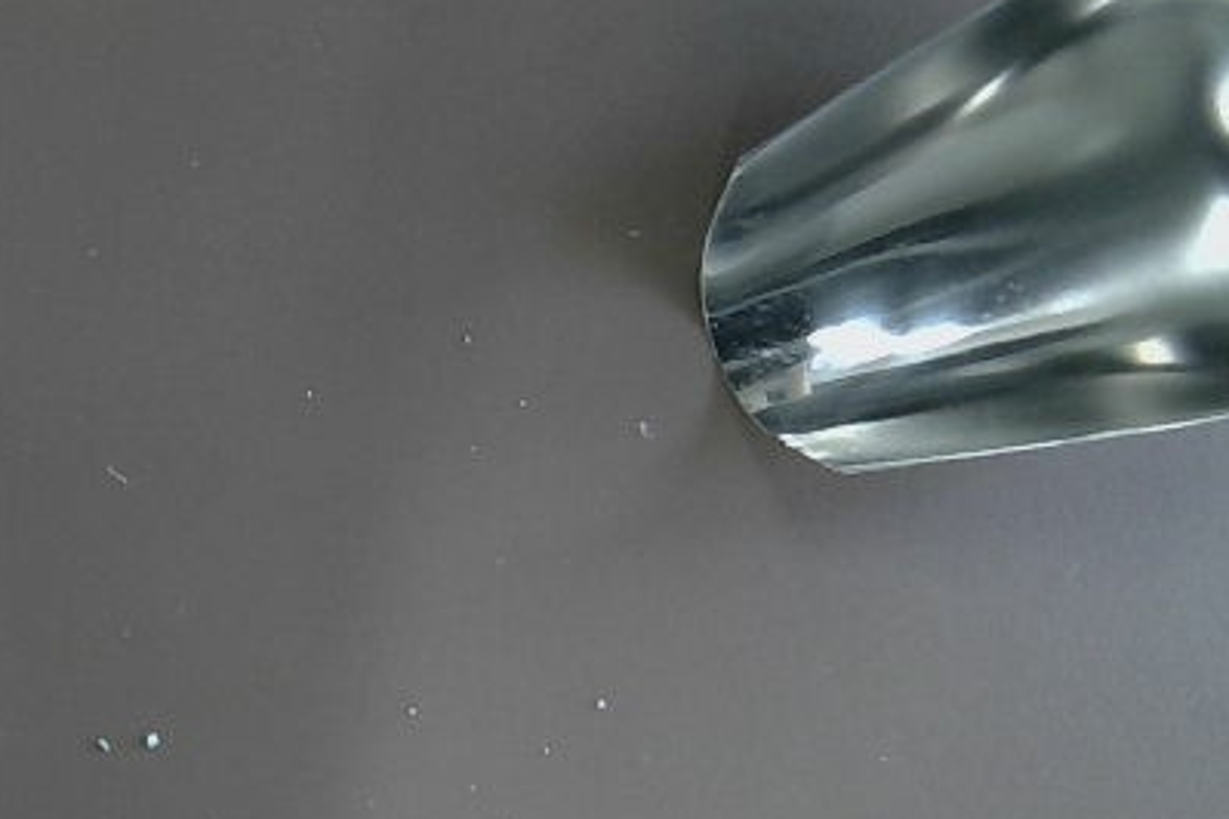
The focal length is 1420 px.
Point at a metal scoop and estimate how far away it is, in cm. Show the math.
Position in the image: (1098, 195)
Endpoints: (994, 5), (1212, 416)
Size in the image = √((1212 − 994)² + (416 − 5)²) = 465 px
Real size ≈ 9.6 cm
Depth = focal length × real size ÷ size in the image = 1420 × 9.6 ÷ 465 = 29.3 cm
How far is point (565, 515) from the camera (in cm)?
32.4
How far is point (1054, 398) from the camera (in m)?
0.301
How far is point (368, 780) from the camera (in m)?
0.328
